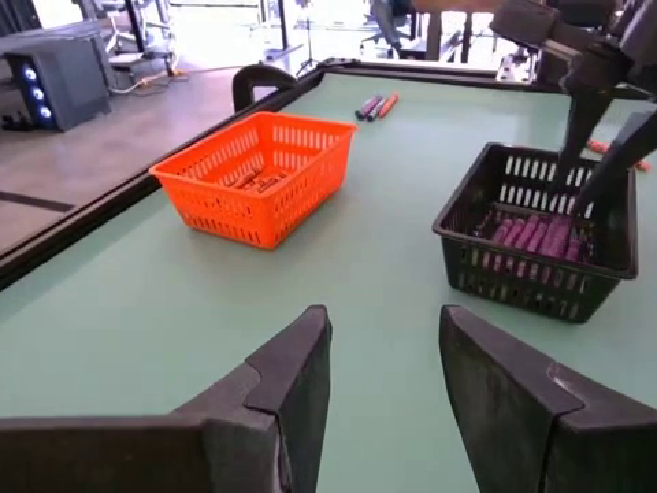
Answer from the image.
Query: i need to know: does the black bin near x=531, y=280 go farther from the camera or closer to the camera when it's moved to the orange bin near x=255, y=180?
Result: farther
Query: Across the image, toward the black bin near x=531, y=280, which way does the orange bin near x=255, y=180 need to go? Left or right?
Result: right
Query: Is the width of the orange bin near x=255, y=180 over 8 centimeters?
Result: Yes
